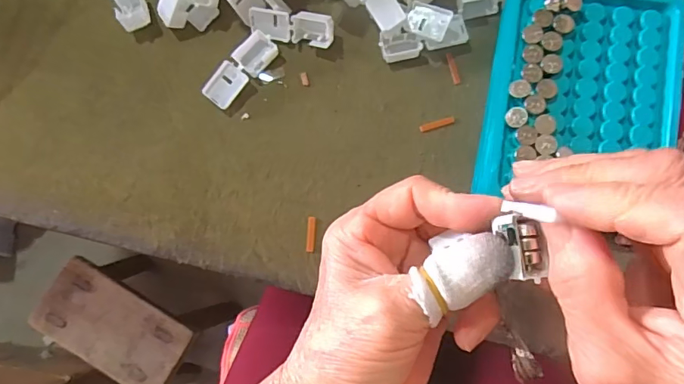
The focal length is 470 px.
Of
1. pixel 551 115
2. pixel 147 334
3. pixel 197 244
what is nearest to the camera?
pixel 551 115

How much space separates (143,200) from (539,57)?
25.7 centimetres

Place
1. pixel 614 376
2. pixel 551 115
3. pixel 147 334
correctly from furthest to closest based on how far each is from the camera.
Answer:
1. pixel 147 334
2. pixel 551 115
3. pixel 614 376

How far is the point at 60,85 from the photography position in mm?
311

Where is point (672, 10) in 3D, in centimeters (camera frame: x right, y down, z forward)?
(18.8, -10.4, 26.7)

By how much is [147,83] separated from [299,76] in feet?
0.34

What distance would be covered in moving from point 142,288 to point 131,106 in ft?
2.16

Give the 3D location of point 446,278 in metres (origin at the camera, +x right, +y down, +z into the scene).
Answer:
(0.041, 0.034, 0.183)

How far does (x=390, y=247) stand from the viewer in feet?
0.69

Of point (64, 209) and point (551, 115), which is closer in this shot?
point (551, 115)

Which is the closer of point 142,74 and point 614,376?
point 614,376

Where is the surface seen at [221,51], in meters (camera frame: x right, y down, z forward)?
(-0.082, -0.095, 0.318)

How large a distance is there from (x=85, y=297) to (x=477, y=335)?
0.75m

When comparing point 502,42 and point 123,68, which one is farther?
point 123,68

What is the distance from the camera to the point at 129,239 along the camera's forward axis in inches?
11.69

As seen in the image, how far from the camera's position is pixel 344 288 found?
7.81 inches

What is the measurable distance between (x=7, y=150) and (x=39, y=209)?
45mm

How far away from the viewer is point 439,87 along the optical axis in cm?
30.4

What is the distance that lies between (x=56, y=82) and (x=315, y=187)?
0.19m

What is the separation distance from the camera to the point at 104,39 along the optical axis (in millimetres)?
320

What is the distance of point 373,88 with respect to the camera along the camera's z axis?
12.01 inches

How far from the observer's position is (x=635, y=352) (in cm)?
15.1

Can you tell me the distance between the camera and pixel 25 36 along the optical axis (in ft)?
1.06
